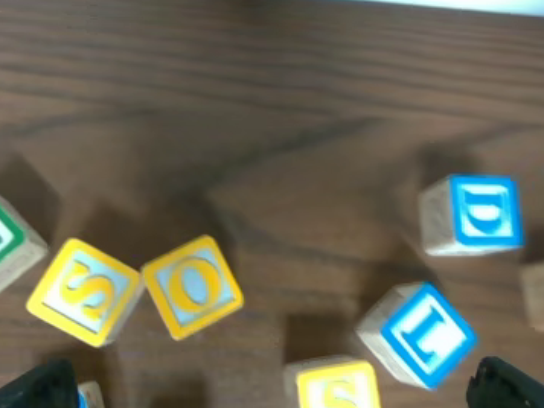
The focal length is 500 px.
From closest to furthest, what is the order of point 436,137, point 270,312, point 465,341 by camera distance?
point 465,341 → point 270,312 → point 436,137

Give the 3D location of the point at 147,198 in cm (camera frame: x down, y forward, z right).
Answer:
(-0.2, 21.8, -5.5)

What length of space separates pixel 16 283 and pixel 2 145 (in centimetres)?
6.0

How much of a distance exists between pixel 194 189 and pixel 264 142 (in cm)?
4.0

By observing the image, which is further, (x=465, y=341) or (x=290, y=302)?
(x=290, y=302)

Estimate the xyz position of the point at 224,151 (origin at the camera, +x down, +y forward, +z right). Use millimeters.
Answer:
(-24, 228, -22)

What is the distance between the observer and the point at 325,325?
0.715 ft

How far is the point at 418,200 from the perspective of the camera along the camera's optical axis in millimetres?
239

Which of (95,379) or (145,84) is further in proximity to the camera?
(145,84)

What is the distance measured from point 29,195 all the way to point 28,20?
0.083 metres

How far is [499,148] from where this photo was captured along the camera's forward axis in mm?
253

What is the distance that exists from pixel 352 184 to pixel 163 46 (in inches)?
4.37

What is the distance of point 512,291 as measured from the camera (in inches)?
9.30

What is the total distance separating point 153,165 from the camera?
0.726 ft

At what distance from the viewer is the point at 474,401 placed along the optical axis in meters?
0.092

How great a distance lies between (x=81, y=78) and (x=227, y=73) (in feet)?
0.219

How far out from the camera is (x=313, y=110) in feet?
0.789

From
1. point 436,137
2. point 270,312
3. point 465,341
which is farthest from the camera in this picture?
point 436,137

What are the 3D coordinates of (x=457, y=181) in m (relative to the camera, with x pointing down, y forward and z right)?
(-0.009, 0.211, 0.079)

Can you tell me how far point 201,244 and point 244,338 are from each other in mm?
51

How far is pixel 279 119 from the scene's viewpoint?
236 mm

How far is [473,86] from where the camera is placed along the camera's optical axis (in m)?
0.259

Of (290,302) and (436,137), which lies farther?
(436,137)
